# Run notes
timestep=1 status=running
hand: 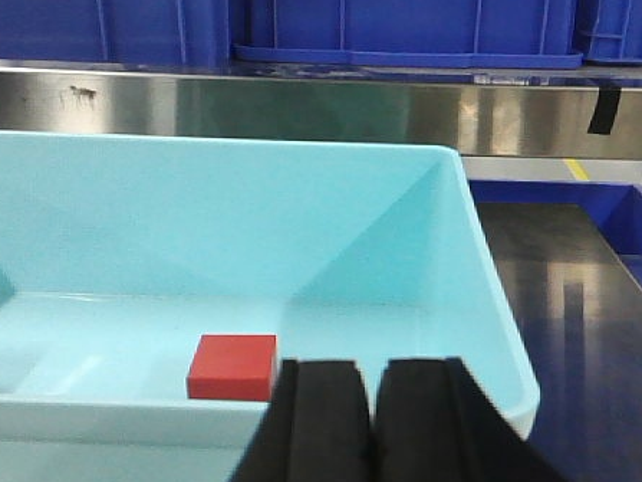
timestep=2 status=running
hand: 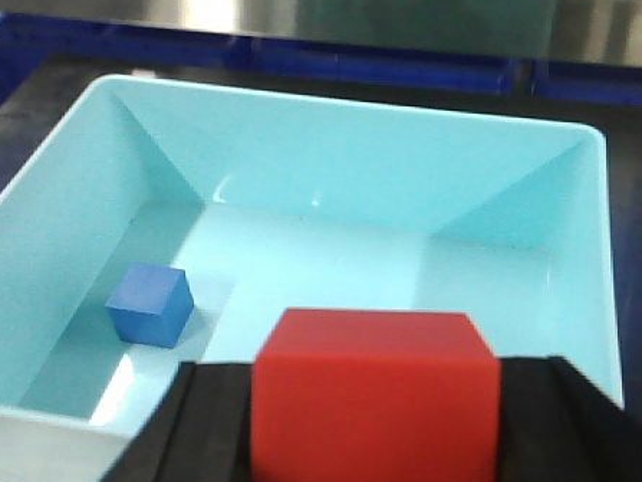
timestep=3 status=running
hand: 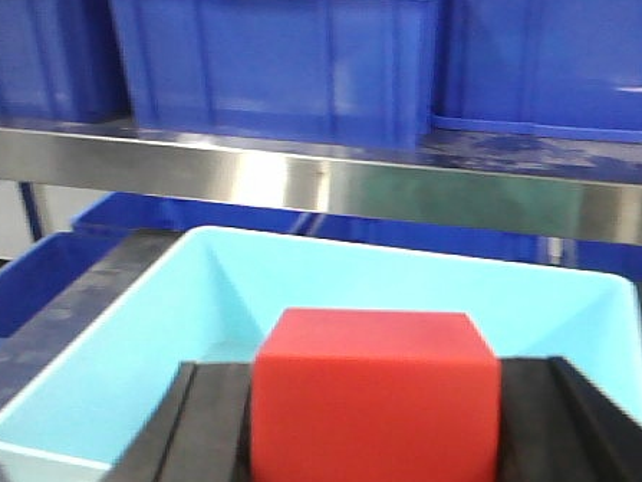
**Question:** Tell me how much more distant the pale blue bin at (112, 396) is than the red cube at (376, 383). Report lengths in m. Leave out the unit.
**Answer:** 0.357

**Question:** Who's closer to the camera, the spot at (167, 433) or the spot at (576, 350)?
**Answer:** spot at (167, 433)

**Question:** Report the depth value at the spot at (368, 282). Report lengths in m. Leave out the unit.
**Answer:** 0.522

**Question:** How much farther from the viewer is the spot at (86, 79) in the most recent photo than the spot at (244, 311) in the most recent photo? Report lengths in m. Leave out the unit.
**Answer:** 0.212

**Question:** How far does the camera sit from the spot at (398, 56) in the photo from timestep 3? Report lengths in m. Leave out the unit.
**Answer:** 0.675

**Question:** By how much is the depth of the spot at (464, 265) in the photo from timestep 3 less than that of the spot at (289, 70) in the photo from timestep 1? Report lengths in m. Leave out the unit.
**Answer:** 0.125

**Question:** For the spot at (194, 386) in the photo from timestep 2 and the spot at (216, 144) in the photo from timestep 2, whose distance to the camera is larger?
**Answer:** spot at (216, 144) in the photo from timestep 2

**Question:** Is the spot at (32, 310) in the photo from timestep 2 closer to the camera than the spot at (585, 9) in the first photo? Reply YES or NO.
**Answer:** YES

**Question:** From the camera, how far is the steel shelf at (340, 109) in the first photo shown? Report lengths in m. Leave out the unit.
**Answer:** 0.550

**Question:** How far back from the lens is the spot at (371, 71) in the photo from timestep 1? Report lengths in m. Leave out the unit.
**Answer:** 0.619

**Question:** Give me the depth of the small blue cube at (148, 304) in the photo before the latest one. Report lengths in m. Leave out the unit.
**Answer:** 0.412

